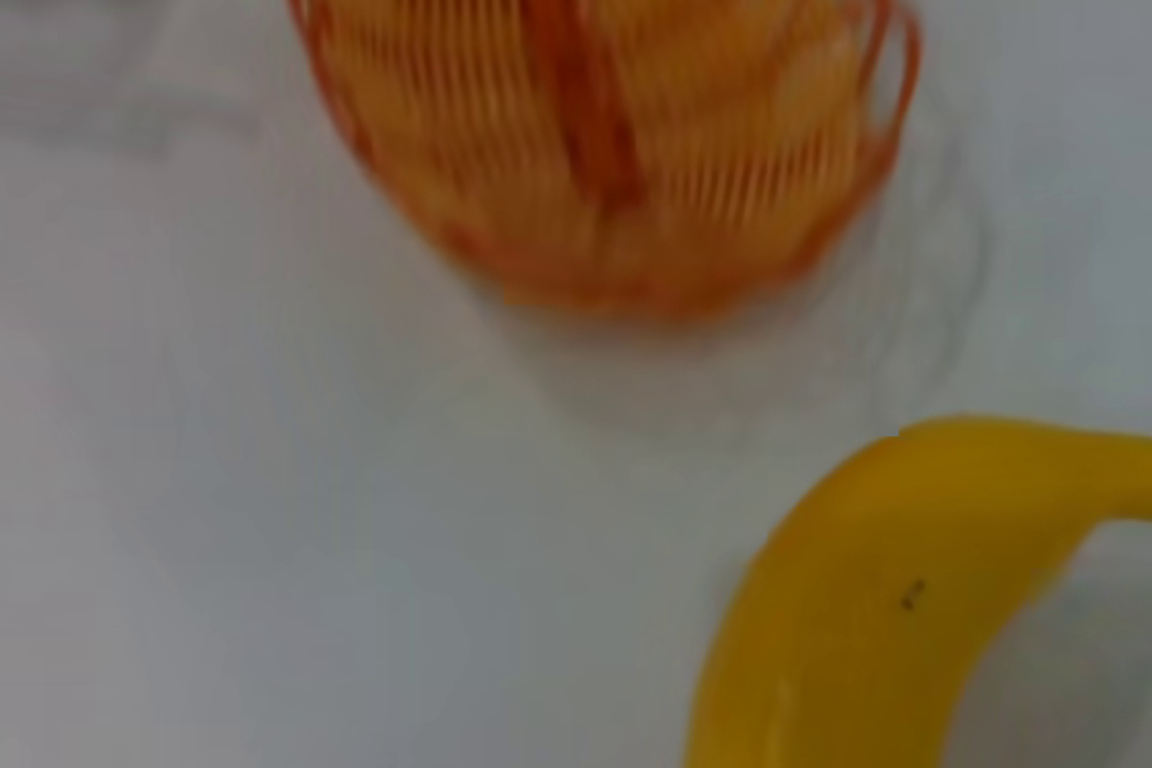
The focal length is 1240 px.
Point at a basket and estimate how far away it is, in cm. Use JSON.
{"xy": [616, 106], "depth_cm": 30.0}
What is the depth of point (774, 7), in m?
0.295
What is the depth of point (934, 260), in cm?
27.9
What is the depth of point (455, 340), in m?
0.279
